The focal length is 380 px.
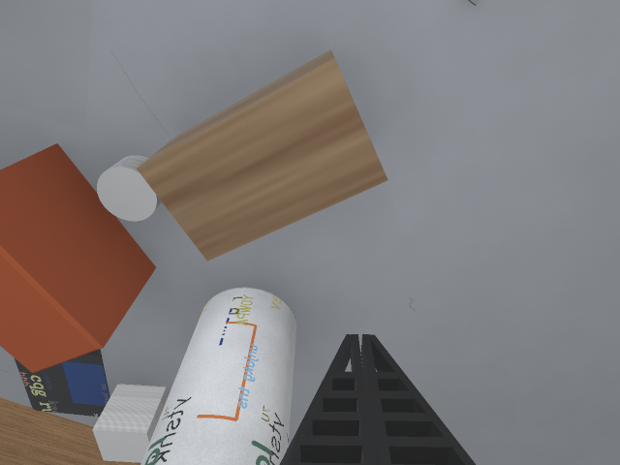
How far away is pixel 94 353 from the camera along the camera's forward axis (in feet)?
0.745

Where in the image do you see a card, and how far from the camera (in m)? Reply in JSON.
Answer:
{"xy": [69, 386], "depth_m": 0.243}

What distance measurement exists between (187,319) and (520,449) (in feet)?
0.821

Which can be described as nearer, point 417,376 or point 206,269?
point 206,269

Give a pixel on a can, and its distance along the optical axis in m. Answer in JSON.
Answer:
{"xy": [232, 386], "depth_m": 0.143}

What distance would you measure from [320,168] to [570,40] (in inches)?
4.25

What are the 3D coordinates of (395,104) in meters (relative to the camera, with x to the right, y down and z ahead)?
(0.035, -0.052, 0.153)

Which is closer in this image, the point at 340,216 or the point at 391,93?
the point at 391,93

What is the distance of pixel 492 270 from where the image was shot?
193mm

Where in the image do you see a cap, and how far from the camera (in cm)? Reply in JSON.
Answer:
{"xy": [127, 191], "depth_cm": 15.8}

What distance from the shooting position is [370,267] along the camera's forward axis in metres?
0.193

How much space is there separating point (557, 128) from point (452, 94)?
48 mm

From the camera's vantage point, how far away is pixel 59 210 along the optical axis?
5.95 inches

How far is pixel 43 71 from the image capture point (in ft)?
0.492

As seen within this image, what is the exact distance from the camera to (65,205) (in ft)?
0.507

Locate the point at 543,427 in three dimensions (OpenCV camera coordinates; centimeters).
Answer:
(15.9, 13.3, 25.5)

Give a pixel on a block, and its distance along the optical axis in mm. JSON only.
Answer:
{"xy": [266, 160], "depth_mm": 124}

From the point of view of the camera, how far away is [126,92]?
0.153m

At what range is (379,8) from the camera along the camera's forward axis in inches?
5.39

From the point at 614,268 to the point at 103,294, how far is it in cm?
24.3

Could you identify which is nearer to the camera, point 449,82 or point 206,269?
point 449,82
